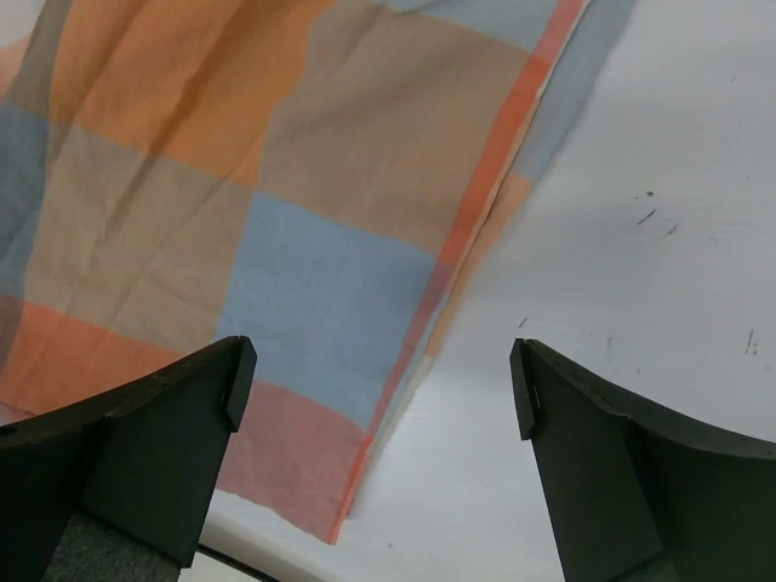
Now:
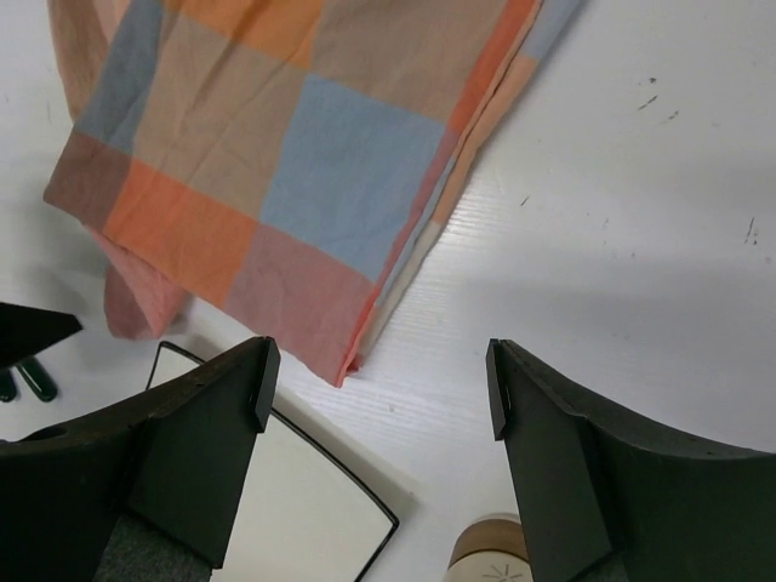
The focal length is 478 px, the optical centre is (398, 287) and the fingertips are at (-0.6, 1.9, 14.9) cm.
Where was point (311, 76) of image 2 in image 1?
[259, 197]
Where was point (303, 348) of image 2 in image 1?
[284, 505]
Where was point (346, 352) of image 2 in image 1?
[338, 508]
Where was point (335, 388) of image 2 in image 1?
[328, 545]
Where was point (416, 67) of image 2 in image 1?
[392, 188]
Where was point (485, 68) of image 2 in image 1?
[475, 191]
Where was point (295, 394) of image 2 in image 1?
[272, 543]
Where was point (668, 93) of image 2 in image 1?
[666, 207]
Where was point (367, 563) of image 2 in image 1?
out of view
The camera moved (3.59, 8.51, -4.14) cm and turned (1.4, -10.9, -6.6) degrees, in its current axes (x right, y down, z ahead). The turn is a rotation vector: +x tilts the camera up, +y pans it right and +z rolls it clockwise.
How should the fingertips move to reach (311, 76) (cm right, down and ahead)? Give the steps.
Match in image 1: (259, 197)
Lens distortion: small
Corrected for the turn = (259, 197) rotated by (-1.4, 10.9, 6.6) degrees = (364, 202)
Disparity in y = 202 − 76 = 126 px
Pixels from centre = 202 − 287 = -85 px
Depth = (focal length × move down − pixels from centre × move ahead) / disparity = (478 × 8.51 − (-85) × (-4.14)) / 126 = (4067.78 − 351.9) / 126 = 3715.88 / 126 = 29.5 cm
Right of the camera ≈ -5.5 cm
Down from the camera ≈ -13.1 cm
Offset = (right, down, depth) − fingertips = (-5.5, -13.1, 29.5) − (-0.6, 1.9, 14.9) = (-4.9, -15.0, 14.6) cm
Between the fingers? no
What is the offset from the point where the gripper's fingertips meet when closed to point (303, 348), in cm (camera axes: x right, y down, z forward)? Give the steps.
Match in image 1: (284, 505)
Lens distortion: small
Corrected for the turn = (284, 505) rotated by (-1.4, 10.9, 6.6) degrees = (352, 503)
Disparity in y = 503 − 348 = 155 px
Pixels from centre = 503 − 287 = 216 px
Depth = (focal length × move down − pixels from centre × move ahead) / disparity = (478 × 8.51 − 216 × (-4.14)) / 155 = (4067.78 − (-894.24)) / 155 = 4962.02 / 155 = 32.0 cm
Right of the camera = (x − centre x) × depth / focal length = (303 − 398) × 32.0 / 478 = -6.4 cm
Down from the camera = (y − centre y) × depth / focal length = (348 − 287) × 32.0 / 478 = 4.1 cm
Offset = (right, down, depth) − fingertips = (-6.4, 4.1, 32.0) − (-0.6, 1.9, 14.9) = (-5.8, 2.2, 17.1) cm
Between the fingers? no
